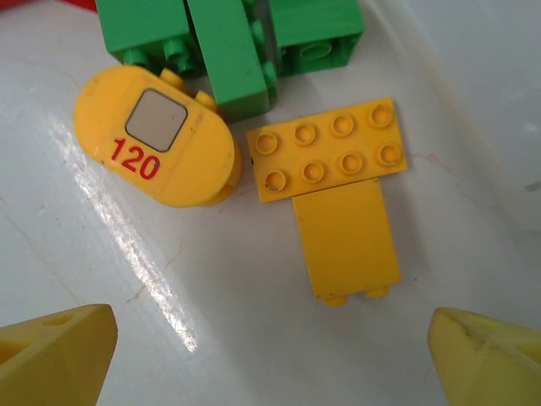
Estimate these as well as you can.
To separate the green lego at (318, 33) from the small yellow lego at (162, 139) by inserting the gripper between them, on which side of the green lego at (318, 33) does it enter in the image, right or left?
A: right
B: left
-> B
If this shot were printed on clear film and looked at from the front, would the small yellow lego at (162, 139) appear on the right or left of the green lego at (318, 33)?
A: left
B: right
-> A
